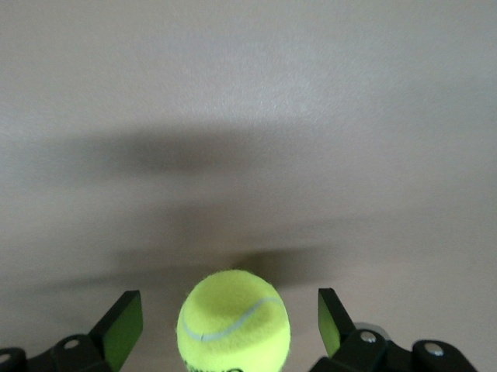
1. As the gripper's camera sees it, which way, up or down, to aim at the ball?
down
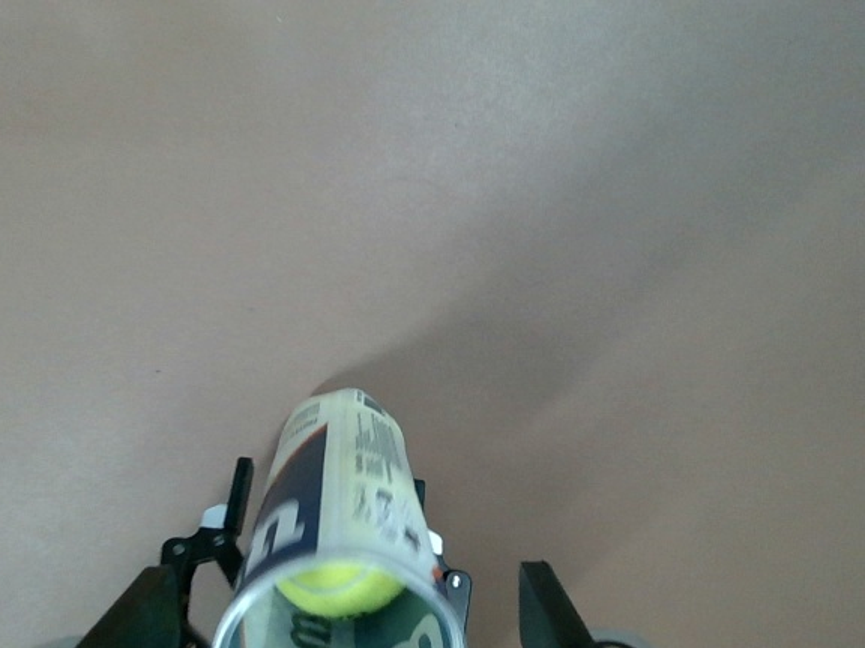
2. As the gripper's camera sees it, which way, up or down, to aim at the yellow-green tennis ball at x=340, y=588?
down
